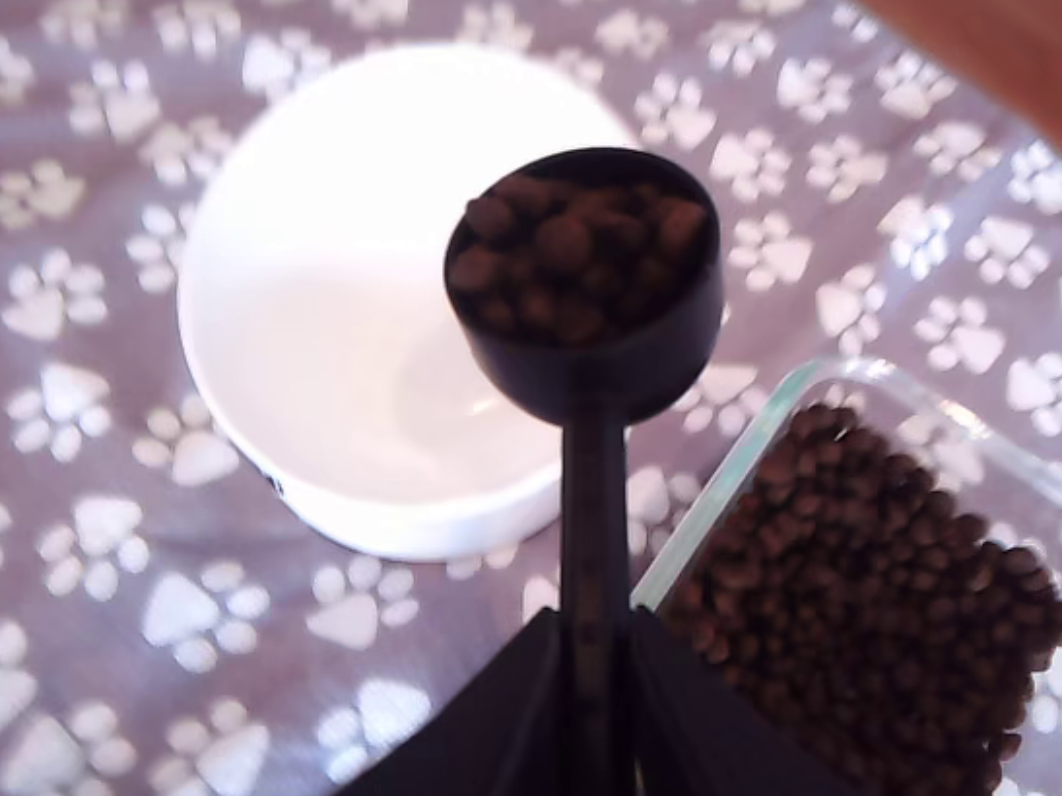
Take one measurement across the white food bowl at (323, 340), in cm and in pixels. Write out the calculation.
Physical span ≈ 14.4 cm
Opposite edges: (337, 540), (440, 46)
Apparent span = √((440 − 337)² + (540 − 46)²) = 505 px
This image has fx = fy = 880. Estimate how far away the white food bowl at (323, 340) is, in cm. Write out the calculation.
Depth = focal length × physical span / apparent span = 880 × 14.4 / 505 = 25.1 cm
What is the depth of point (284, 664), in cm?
25.3
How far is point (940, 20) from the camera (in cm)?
39.5
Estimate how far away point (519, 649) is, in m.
0.114
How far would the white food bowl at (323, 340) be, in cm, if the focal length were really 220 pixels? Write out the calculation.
Depth = focal length × physical span / apparent span = 220 × 14.4 / 505 = 6.3 cm
